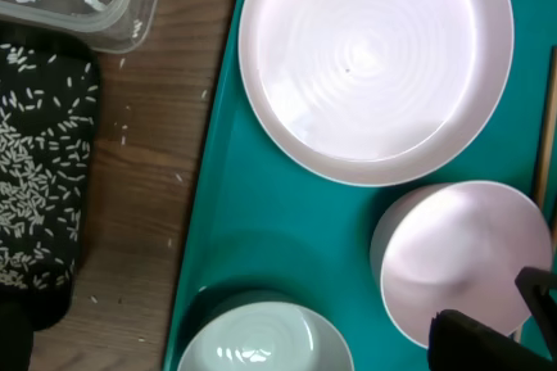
<question>Work out how far left or right the small white bowl at pixel <460, 234> is from the claw. I need it in centimeters. Round it. Just the number. Positive means right.</question>
<answer>+17</answer>
<question>How far must I push the gripper forward so the fingertips line up with the small white bowl at pixel <460, 234>, in centimeters? Round it. Just the number.</question>
<answer>19</answer>
